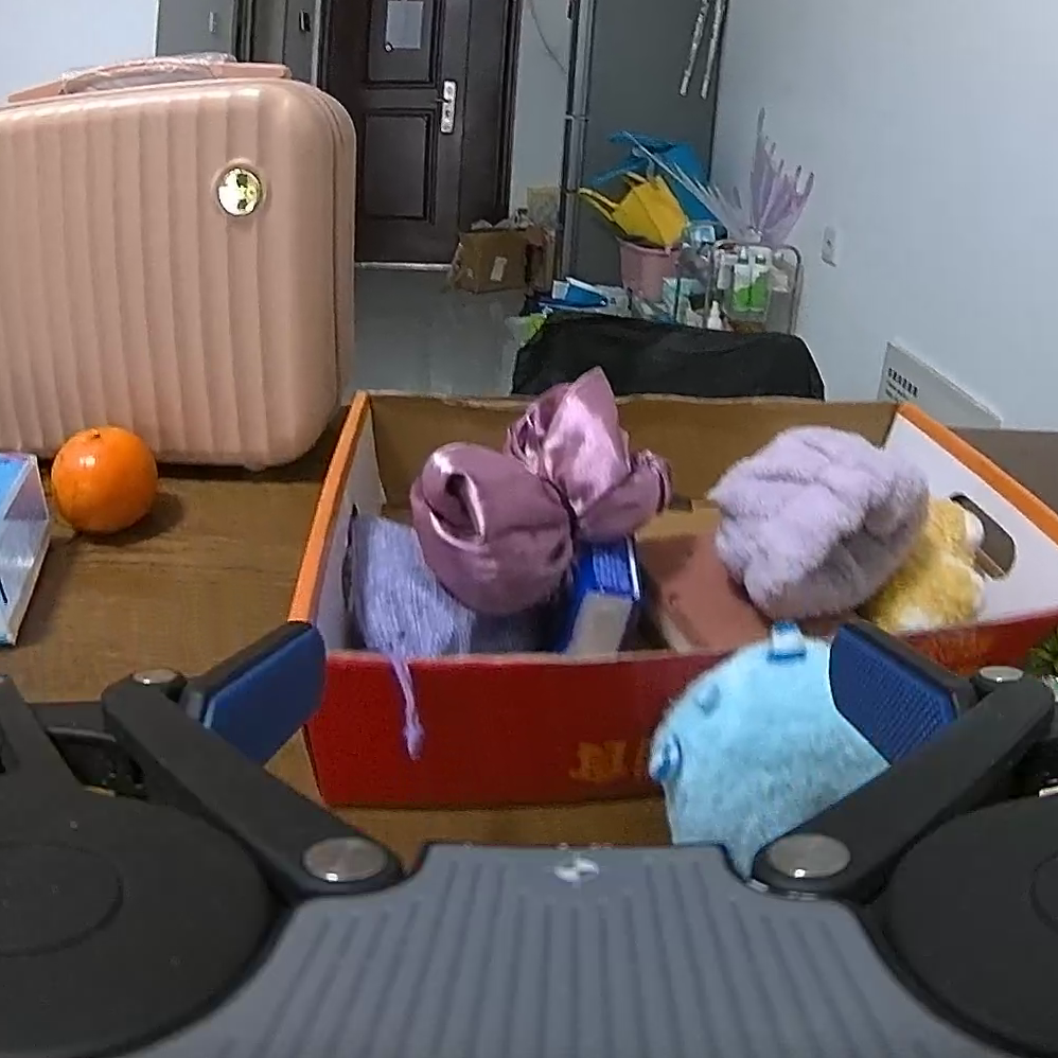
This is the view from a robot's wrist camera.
1. Estimate depth: the purple cloth near (823, 511).
(A) 28 cm
(B) 14 cm
A
2. open gripper how much for the purple cloth near (823, 511)?
(A) 8 cm
(B) 14 cm
(C) 25 cm
A
3. When you look at this picture and think about how far things are from the camera, which would you say is nearer, the yellow plush or the grey fridge?
(A) the yellow plush
(B) the grey fridge
A
